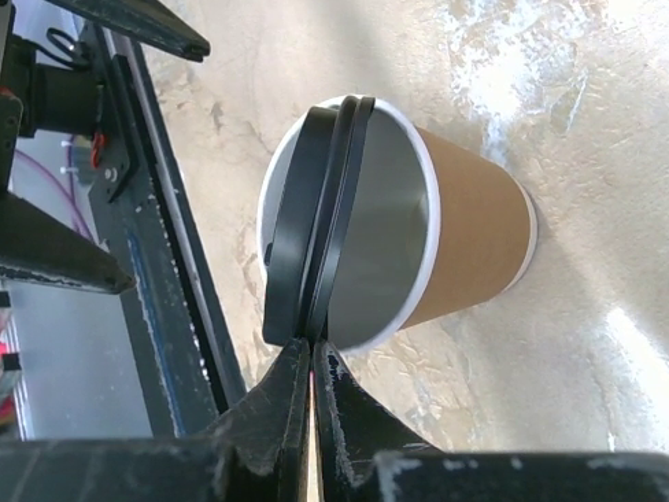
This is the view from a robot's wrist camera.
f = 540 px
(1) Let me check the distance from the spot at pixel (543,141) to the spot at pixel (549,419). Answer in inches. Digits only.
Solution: 4.6
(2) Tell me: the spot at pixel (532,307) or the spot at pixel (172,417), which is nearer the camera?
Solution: spot at pixel (532,307)
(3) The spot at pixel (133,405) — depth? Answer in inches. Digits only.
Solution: 20.0
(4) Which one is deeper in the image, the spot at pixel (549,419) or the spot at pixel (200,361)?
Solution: spot at pixel (200,361)
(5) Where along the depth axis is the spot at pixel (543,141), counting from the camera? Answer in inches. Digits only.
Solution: 9.1
